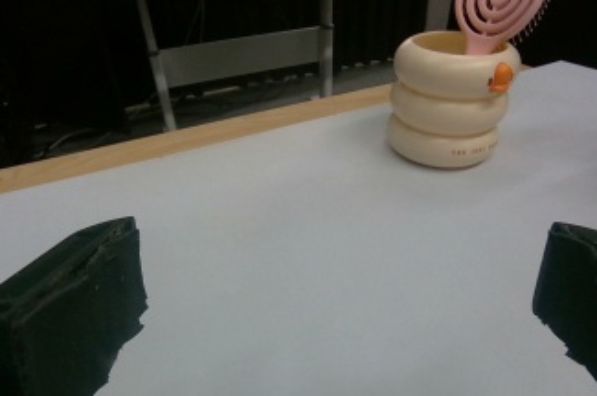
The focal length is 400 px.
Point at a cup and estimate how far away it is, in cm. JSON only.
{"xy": [449, 92], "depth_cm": 31.6}
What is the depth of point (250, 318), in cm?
23.7
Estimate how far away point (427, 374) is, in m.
0.20
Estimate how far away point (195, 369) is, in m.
0.21
